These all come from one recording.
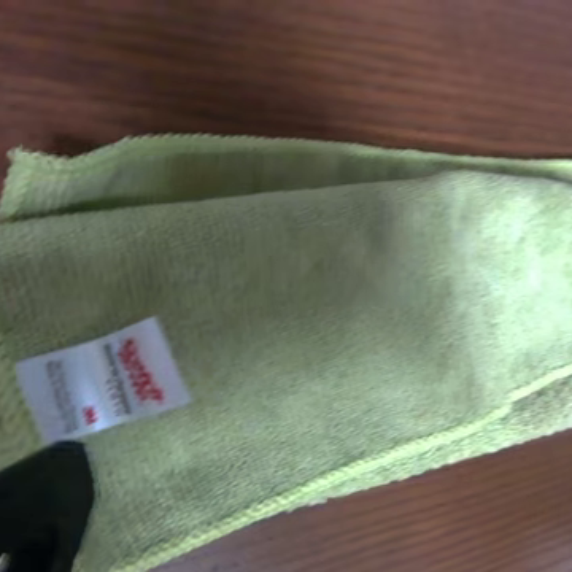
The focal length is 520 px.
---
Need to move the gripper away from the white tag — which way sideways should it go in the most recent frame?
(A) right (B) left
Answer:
A
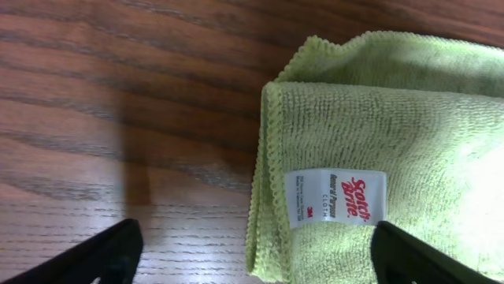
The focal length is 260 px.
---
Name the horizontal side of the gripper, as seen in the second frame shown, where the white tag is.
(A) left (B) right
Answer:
B
